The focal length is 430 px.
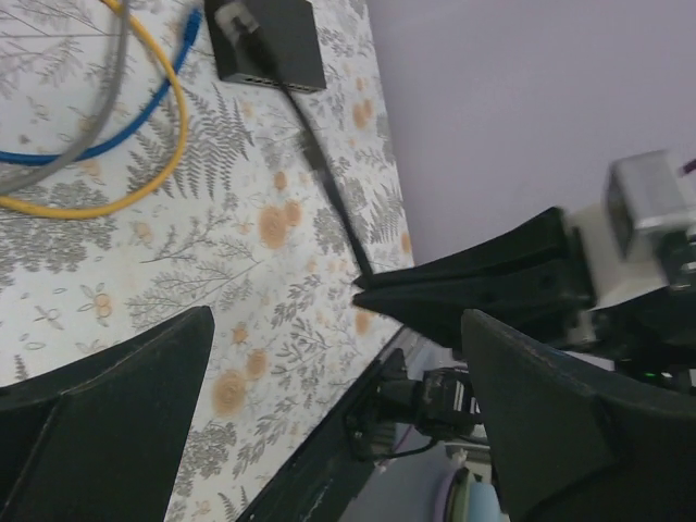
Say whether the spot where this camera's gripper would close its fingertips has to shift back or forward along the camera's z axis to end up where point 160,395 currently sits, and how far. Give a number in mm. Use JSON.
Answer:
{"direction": "back", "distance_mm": 41}

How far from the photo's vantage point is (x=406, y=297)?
257 millimetres

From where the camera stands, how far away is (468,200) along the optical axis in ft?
2.473

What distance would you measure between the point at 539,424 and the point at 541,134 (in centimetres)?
68.5

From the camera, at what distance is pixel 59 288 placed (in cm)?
26.7

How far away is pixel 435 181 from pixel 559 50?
26.8cm

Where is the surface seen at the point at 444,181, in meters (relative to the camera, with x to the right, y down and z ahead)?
(0.187, -0.150, 0.761)

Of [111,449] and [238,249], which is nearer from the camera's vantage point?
[111,449]

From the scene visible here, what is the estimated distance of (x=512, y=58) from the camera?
657 millimetres

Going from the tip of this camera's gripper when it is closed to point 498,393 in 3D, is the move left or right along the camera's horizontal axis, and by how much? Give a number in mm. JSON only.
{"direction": "right", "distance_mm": 44}

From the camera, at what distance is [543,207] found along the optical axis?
0.700 m

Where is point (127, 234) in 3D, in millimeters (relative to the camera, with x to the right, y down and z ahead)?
(-154, -22, 309)

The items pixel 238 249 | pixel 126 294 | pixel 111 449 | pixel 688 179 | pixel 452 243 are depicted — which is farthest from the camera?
pixel 452 243

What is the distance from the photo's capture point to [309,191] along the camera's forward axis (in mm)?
514

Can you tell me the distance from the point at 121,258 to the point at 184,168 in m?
0.097

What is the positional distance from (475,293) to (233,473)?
0.279m

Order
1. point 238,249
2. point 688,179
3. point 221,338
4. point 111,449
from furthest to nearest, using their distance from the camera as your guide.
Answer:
point 238,249 → point 221,338 → point 688,179 → point 111,449

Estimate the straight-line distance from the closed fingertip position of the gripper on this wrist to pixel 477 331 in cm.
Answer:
4.8

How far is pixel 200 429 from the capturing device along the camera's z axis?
1.160ft

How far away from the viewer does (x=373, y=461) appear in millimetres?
603

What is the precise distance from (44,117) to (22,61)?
33 mm

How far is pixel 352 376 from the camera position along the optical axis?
22.58 inches

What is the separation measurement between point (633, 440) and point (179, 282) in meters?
0.333

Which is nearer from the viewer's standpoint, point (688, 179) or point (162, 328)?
point (162, 328)

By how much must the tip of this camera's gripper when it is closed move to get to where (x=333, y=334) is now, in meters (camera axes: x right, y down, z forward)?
(-0.006, 0.070, 0.390)

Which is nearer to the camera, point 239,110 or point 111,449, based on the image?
point 111,449

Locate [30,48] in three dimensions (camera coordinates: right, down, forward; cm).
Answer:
(-19.2, -13.5, 26.2)
